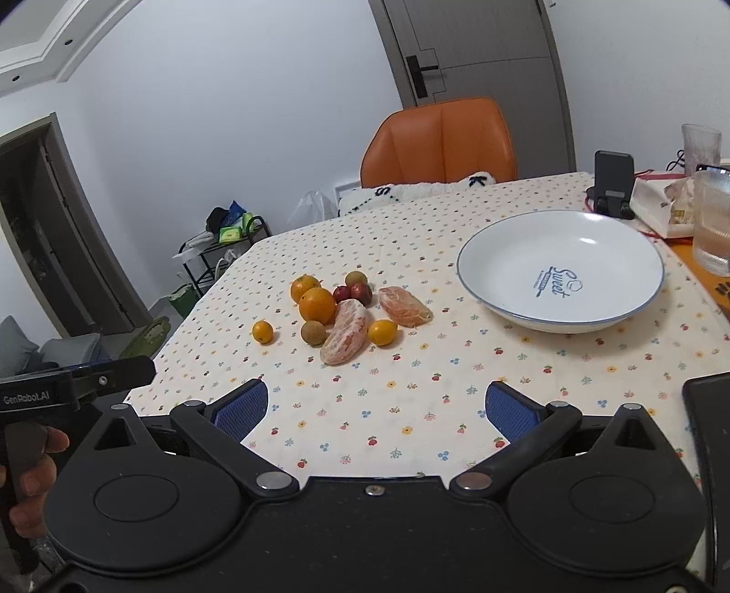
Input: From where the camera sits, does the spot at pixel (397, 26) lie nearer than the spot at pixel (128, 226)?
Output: Yes
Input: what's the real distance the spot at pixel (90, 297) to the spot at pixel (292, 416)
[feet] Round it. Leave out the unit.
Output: 11
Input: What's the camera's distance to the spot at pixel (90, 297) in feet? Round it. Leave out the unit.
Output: 8
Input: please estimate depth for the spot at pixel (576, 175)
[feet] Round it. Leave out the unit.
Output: 2
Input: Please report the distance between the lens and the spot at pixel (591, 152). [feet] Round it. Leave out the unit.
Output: 4
